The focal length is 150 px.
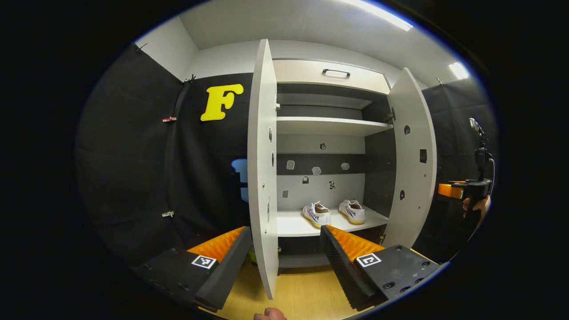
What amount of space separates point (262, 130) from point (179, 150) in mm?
847

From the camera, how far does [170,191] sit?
2.274 feet

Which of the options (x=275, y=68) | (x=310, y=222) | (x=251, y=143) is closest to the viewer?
(x=251, y=143)

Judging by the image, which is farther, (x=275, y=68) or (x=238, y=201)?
(x=238, y=201)

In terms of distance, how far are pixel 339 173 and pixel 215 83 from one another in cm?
111.0

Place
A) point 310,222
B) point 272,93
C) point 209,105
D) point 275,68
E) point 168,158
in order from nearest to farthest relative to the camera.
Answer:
1. point 272,93
2. point 275,68
3. point 310,222
4. point 168,158
5. point 209,105

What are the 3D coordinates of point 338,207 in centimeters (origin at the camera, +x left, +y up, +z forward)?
(-28.6, -27.3, 66.4)

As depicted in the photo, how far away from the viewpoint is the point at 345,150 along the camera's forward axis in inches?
28.65

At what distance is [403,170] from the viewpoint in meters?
0.386

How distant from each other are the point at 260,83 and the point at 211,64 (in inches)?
47.39

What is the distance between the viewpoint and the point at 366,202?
0.674m

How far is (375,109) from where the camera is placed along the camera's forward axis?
544 millimetres

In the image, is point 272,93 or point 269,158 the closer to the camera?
point 269,158

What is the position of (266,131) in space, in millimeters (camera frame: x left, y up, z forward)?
(33, 62, 256)

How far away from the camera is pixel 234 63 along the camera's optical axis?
849 mm

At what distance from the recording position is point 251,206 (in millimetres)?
192

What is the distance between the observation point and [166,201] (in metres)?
0.648

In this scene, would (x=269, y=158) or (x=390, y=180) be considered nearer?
(x=269, y=158)

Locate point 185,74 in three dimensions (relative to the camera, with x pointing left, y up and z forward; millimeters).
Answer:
(890, 896, 804)

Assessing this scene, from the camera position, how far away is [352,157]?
726mm

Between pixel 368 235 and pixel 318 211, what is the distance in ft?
1.174

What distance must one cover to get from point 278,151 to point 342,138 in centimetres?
36.5

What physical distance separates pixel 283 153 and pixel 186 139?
653mm
